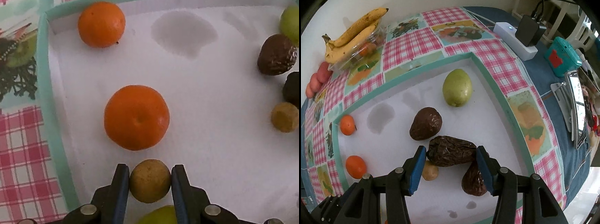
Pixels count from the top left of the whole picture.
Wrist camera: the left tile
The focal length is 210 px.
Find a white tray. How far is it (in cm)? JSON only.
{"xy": [229, 66], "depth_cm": 16.5}
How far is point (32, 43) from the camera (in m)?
0.154
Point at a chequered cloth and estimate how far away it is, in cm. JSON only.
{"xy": [1, 147], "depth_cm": 12.9}
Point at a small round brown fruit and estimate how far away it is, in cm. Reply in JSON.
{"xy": [150, 180], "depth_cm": 11.0}
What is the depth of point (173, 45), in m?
0.164
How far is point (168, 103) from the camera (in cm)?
15.0
